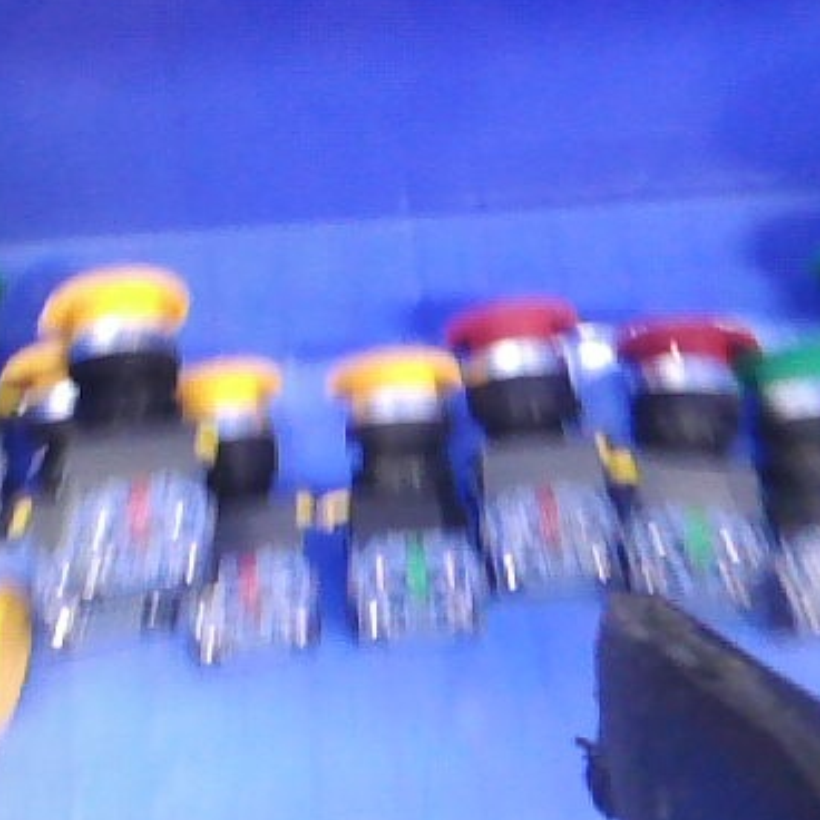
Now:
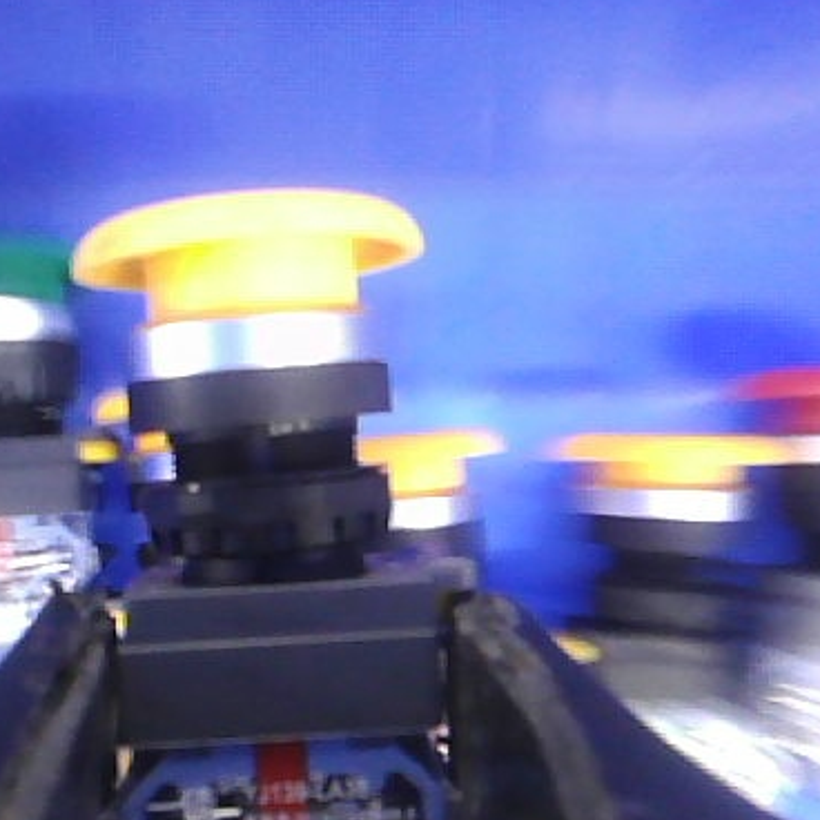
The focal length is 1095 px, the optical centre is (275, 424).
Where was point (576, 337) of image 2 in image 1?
[339, 322]
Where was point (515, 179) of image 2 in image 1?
[283, 214]
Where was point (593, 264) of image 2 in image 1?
[346, 272]
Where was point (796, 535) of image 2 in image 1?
[483, 425]
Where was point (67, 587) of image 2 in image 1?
out of view
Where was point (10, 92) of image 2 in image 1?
out of view
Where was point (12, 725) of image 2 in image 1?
on the gripper
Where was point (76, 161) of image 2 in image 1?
out of view
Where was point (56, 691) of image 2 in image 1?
on the gripper
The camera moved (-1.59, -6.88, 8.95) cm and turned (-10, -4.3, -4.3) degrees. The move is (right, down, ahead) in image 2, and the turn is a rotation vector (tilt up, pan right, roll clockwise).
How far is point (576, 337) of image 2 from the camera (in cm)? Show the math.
In image 1: (339, 322)
Lens distortion: small
Corrected for the turn = (339, 322) rotated by (10, 4.3, 4.3) degrees = (441, 131)
Disparity in y = 131 - 337 = -206 px
Pixels from centre = 131 - 424 = -293 px
Depth = (focal length * move down - pixels from centre * move ahead) / disparity = (1095 * (-6.88) - (-293) * 8.95) / (-206) = (-7533.6 - (-2622.35)) / (-206) = -4911.25 / (-206) = 23.8 cm
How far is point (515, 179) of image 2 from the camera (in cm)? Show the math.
In image 1: (283, 214)
Lens distortion: small
Corrected for the turn = (283, 214) rotated by (10, 4.3, 4.3) degrees = (392, 10)
Disparity in y = 10 - 179 = -169 px
Pixels from centre = 10 - 424 = -414 px
Depth = (focal length * move down - pixels from centre * move ahead) / disparity = (1095 * (-6.88) - (-414) * 8.95) / (-169) = (-7533.6 - (-3705.3)) / (-169) = -3828.3 / (-169) = 22.7 cm
